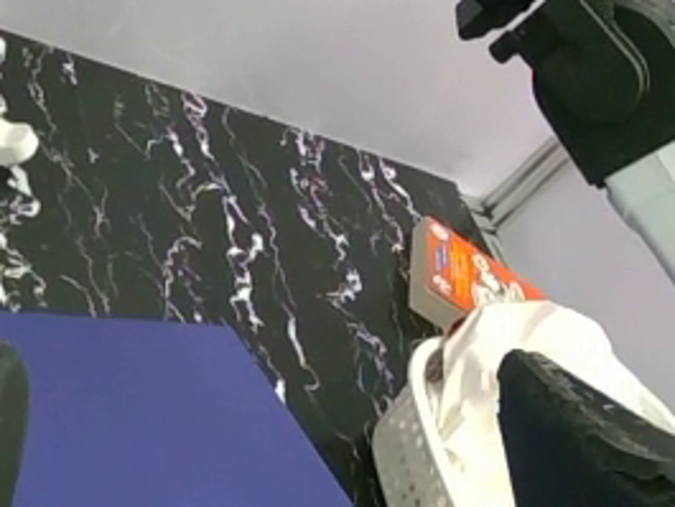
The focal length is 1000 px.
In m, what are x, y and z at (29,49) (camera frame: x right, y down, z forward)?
(-0.265, -0.175, 0.836)

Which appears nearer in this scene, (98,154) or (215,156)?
(98,154)

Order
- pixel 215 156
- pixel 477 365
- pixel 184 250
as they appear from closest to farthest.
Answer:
pixel 477 365, pixel 184 250, pixel 215 156

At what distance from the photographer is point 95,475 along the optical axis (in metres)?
0.533

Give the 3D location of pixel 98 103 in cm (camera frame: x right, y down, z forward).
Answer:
(-20.7, -13.0, 84.6)

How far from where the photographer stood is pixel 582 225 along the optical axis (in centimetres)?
116.8

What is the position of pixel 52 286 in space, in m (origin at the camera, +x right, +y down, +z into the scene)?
(-0.197, 0.023, 0.676)

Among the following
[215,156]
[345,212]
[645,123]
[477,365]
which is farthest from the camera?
[345,212]

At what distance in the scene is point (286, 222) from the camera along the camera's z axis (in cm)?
91.1

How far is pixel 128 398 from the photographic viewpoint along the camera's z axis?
1.969 ft

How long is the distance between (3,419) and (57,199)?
62.9 cm

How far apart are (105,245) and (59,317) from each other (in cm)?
11.3

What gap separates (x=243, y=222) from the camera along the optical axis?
0.870 metres

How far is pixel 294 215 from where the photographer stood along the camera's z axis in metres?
0.930

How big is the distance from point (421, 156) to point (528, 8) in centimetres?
72.9

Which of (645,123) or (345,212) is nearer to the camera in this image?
(645,123)

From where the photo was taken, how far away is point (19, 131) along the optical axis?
719 millimetres

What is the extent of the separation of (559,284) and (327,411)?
487 mm

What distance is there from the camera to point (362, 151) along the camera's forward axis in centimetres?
109.8

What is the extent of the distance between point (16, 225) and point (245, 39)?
0.329m

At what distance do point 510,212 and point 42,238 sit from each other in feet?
2.250

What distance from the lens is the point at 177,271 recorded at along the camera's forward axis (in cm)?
77.1

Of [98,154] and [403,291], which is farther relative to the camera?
[403,291]
